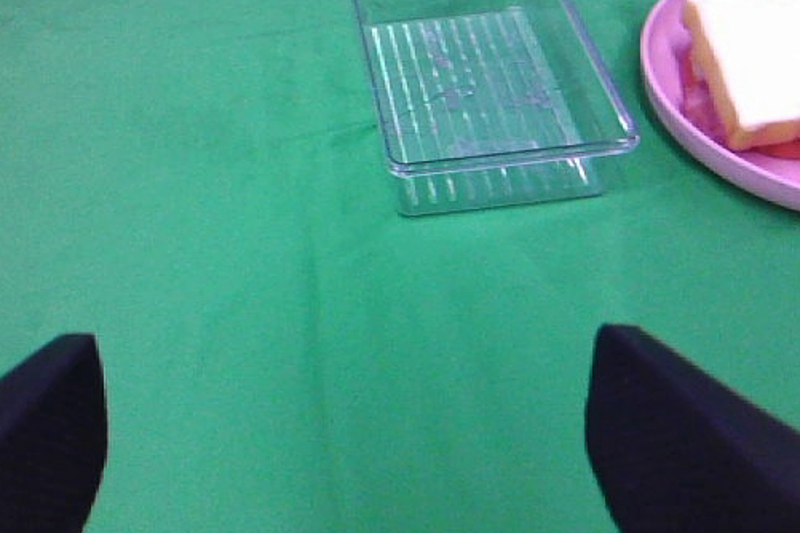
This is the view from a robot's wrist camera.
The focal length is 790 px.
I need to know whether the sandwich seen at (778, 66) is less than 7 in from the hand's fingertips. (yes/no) No.
